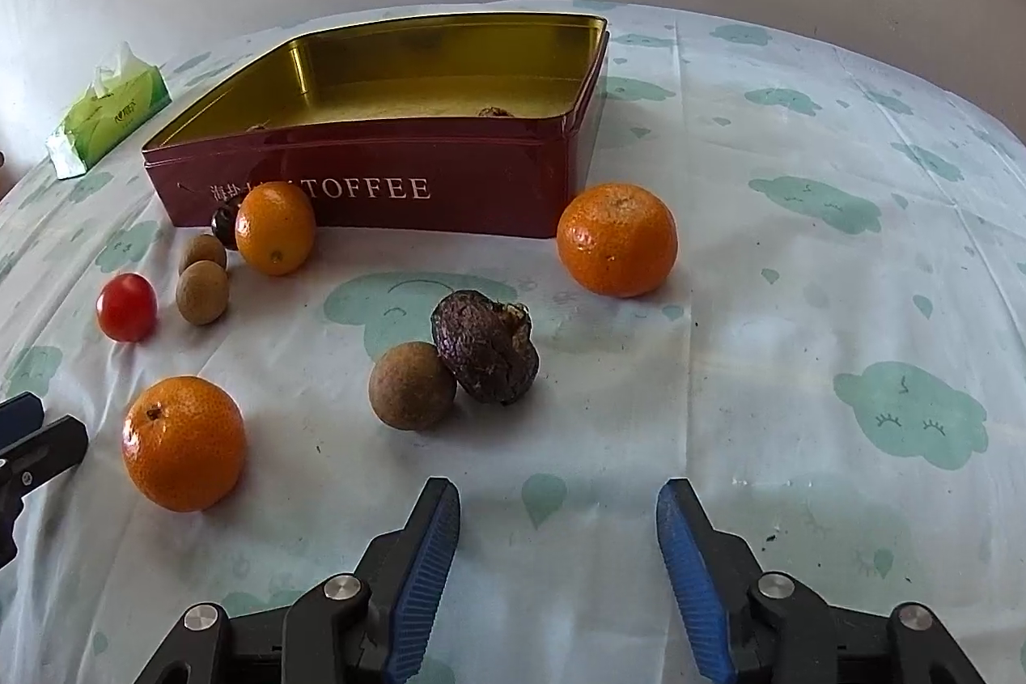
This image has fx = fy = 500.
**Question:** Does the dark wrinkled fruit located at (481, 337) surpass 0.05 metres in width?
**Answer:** No

